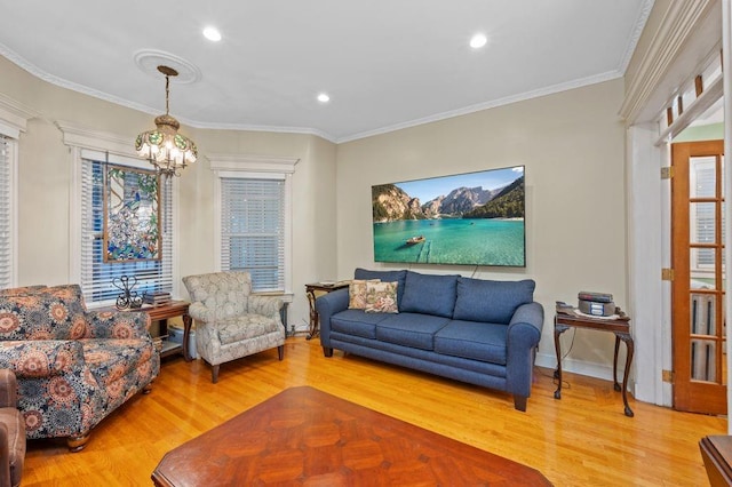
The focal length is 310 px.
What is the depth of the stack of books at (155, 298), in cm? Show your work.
Edges: (142, 297), (171, 297)
Physical size ≈ 29.7 cm
Apparent size = 171 − 142 = 29 px
Depth = focal length × physical size / apparent size = 310 × 29.7 / 29 = 317.5 cm
